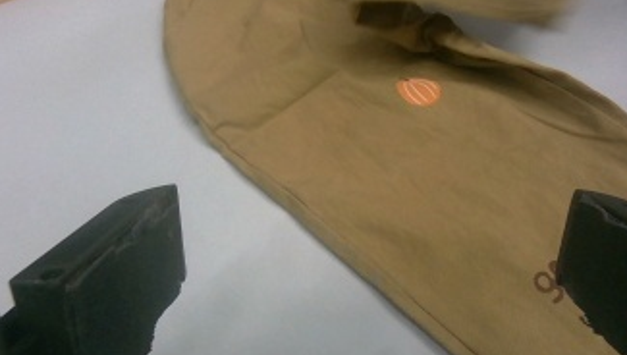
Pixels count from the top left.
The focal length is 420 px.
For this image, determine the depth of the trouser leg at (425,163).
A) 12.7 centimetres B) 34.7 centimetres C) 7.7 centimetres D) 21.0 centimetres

D

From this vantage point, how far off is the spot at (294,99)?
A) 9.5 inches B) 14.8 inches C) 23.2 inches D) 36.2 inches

A

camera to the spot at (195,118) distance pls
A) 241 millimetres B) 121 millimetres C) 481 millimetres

A

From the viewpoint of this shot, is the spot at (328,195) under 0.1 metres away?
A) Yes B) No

B

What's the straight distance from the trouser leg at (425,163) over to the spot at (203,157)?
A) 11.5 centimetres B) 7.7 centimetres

A

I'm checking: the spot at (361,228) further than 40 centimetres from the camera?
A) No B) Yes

A

